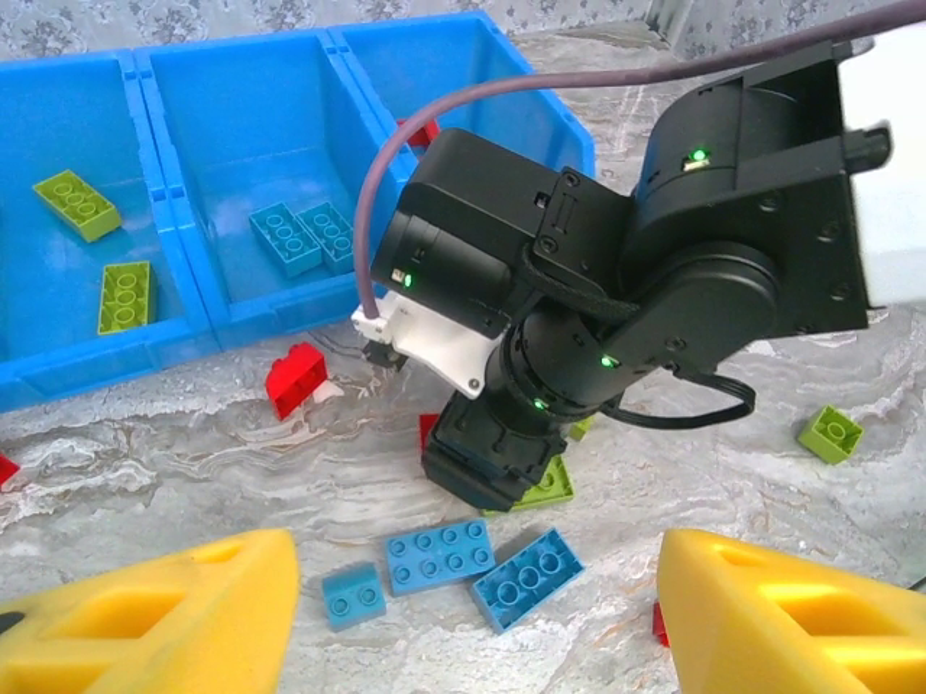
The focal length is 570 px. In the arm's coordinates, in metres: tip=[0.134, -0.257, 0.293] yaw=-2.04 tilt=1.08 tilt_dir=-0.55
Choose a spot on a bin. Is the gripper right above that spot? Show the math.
Bin: pixel (102, 363)
Where the gripper would land: below the picture
Offset right in the picture ≈ -0.206 m
Offset up in the picture ≈ 0.174 m
Picture right, in the arm's axes = (cos(yaw), sin(yaw)) = (cos(-2.04), sin(-2.04)) = (-0.452, -0.892)
Picture up, in the arm's axes = (-sin(yaw), cos(yaw)) = (0.892, -0.452)
Move = offset right · picture right + offset up · picture up = -0.206 · (-0.452, -0.892) + 0.174 · (0.892, -0.452) = (0.248, 0.105) m
Target = tip + move = (0.134, -0.257) + (0.248, 0.105) = (0.382, -0.152) m
Distance to move = √(0.248² + 0.105²) = 0.269 m
Lined up (within 0.02 m)? 0.269 ≥ 0.02, so no
